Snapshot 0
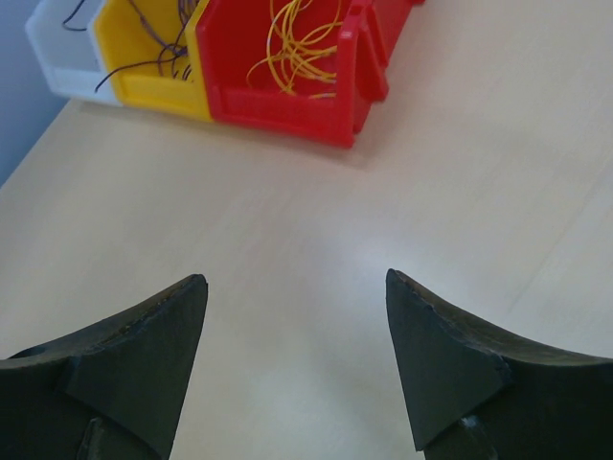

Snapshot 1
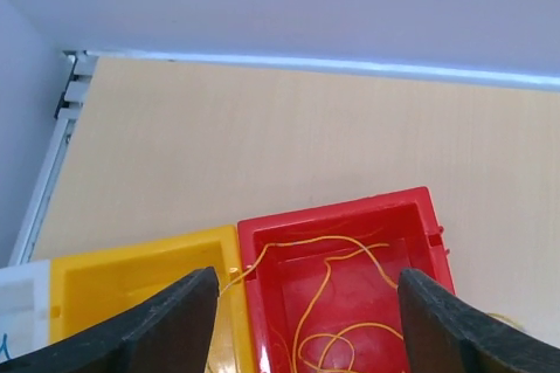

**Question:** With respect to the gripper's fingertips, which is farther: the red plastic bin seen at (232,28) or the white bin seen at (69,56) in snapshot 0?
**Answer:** white bin

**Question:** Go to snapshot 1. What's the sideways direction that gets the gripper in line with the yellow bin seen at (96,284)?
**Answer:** left

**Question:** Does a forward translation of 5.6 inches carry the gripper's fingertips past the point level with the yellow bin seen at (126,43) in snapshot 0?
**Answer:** no

